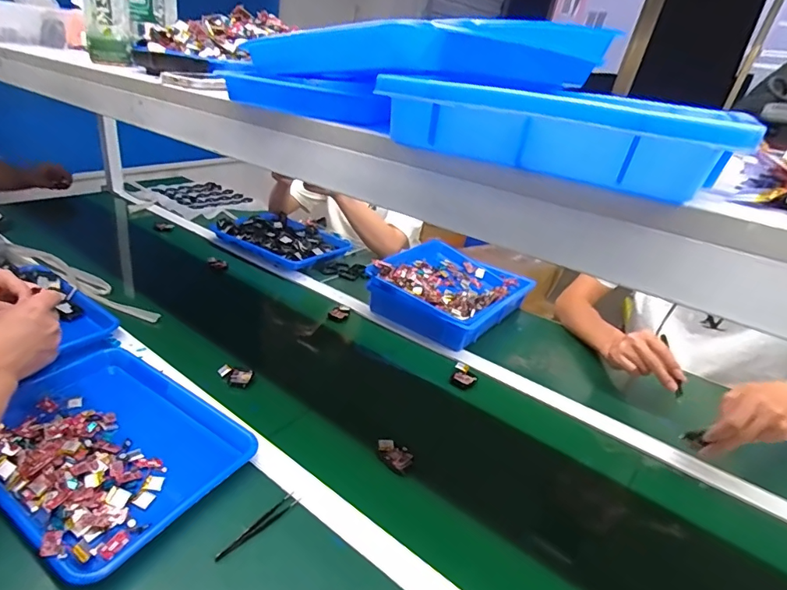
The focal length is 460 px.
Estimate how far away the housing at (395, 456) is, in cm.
64.1
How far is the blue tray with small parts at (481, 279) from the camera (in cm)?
104.2
